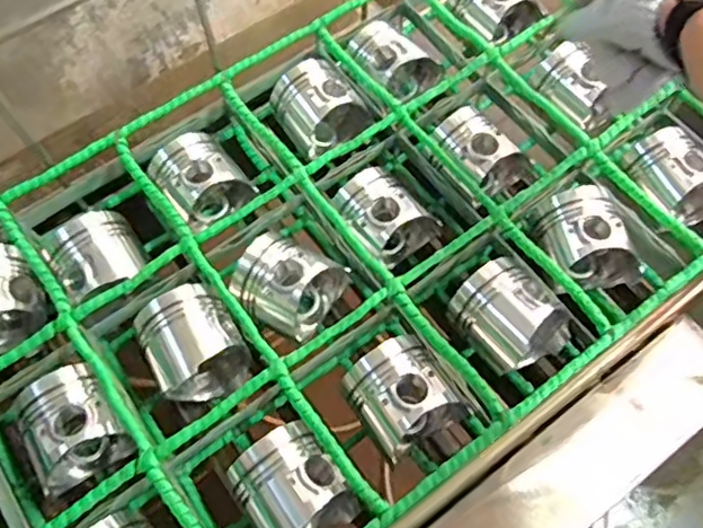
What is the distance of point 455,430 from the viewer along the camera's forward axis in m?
0.650

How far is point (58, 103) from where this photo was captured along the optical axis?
4.008ft

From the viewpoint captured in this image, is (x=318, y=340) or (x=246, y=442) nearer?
(x=318, y=340)

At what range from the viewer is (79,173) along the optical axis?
27.93 inches

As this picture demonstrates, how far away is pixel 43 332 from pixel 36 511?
0.574ft

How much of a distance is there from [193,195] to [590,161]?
1.375 feet

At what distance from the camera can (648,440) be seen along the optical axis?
1.913ft

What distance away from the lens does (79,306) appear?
59.0 cm

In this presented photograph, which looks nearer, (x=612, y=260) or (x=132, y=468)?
(x=132, y=468)

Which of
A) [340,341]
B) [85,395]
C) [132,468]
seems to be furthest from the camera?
[340,341]

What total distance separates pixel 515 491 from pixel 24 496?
1.521 ft

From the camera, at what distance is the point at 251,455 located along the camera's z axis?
1.830 feet

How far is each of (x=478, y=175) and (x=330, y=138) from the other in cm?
18.6

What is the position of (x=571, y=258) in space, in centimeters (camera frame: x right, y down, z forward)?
(22.1, -0.5, 63.9)

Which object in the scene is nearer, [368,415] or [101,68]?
[368,415]

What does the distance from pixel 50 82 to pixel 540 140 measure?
3.051 feet

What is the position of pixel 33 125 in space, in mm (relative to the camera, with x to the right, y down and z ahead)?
(-613, -266, 1226)

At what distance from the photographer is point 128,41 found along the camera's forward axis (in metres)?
1.271

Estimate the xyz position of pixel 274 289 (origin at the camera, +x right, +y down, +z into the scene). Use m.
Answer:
(-0.073, 0.024, 0.600)

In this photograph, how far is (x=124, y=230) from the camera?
0.654 meters

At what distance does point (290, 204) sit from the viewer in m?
0.679

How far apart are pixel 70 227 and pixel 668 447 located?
614mm

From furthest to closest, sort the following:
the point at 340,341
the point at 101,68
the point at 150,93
the point at 101,68 → the point at 150,93 → the point at 340,341
